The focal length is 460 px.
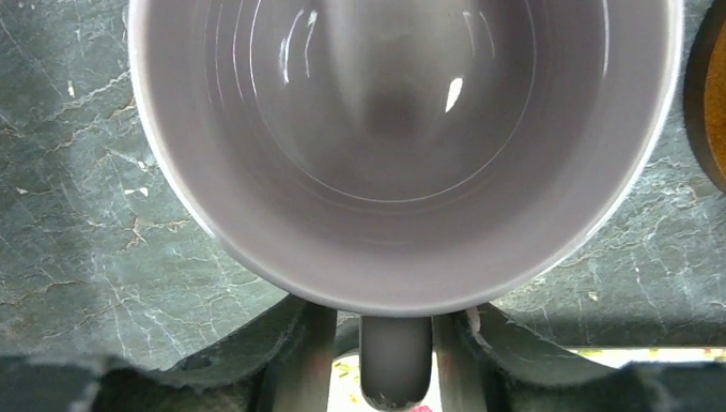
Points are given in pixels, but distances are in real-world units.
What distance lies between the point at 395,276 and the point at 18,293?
0.597 feet

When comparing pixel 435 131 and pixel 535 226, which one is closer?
pixel 535 226

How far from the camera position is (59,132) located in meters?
0.179

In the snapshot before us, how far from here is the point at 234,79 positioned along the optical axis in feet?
0.361

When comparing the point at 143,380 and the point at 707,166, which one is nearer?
the point at 143,380

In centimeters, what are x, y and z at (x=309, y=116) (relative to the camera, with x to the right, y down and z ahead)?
(-1.5, -2.5, 13.2)

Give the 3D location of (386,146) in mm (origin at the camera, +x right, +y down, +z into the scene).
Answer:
(7, -18, 137)

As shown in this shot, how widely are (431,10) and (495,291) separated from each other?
3.32 inches

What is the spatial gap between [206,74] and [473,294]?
7.1 centimetres

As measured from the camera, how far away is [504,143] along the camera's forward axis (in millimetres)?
122

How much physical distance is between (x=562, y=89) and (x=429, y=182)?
4.2 cm

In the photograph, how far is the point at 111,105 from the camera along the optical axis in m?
0.176

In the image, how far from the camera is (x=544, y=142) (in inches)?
4.15

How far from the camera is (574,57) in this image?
10.1cm

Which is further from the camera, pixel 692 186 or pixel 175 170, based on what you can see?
pixel 692 186

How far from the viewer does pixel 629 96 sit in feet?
0.284

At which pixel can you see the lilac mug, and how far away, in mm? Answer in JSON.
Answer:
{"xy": [400, 118], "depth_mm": 138}

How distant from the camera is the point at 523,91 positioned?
121mm
